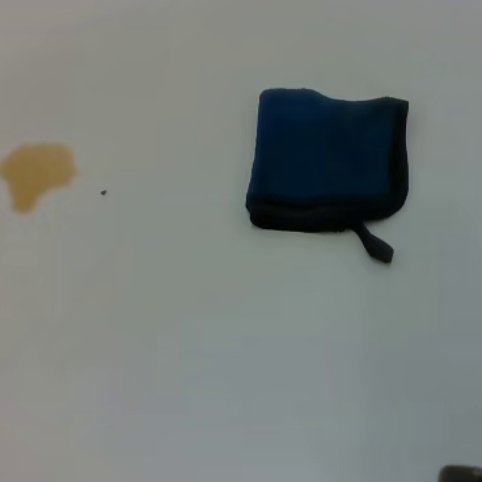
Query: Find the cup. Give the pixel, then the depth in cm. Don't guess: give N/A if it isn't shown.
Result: N/A
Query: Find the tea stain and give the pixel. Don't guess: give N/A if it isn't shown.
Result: 34,174
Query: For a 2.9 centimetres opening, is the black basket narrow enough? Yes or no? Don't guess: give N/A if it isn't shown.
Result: N/A
